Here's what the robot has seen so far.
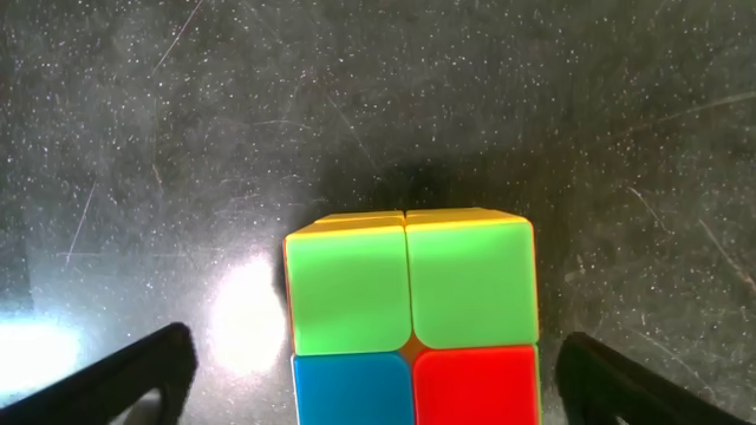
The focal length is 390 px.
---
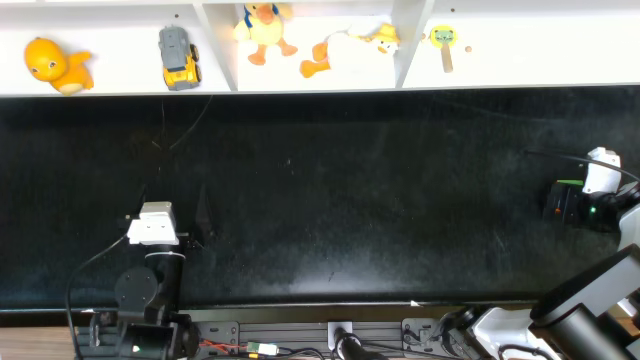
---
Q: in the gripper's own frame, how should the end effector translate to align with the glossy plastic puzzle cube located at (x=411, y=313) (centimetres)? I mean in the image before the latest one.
0.7 cm to the right, 1.9 cm up
